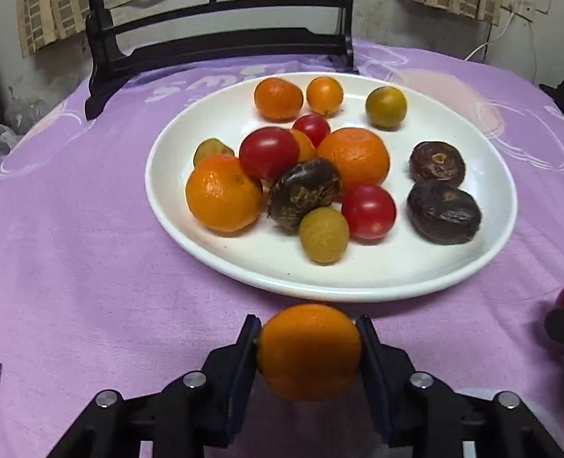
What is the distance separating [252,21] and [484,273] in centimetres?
99.9

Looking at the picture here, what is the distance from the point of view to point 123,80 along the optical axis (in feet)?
1.248

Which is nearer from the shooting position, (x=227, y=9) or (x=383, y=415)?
(x=383, y=415)

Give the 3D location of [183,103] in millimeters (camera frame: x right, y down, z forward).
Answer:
(-108, -137, 294)

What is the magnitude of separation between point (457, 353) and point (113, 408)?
0.148m

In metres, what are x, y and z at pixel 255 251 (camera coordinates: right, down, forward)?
(-0.014, 0.012, 0.160)

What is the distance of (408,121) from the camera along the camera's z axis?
0.253m

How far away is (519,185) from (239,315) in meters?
0.260

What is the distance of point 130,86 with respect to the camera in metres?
0.381

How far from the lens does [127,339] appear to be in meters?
0.133

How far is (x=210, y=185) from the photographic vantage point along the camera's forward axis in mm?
149

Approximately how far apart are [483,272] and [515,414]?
0.125m

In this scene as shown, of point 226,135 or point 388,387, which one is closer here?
point 388,387

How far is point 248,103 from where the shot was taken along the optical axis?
262 millimetres

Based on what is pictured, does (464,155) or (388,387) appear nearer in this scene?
(388,387)

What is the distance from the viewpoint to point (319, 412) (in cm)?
11.0

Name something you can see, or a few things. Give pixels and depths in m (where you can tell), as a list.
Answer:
- white plate (262, 271)
- purple tablecloth (68, 246): 0.173 m
- small orange citrus (309, 351): 0.093 m

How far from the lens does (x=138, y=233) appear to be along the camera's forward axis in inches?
7.05
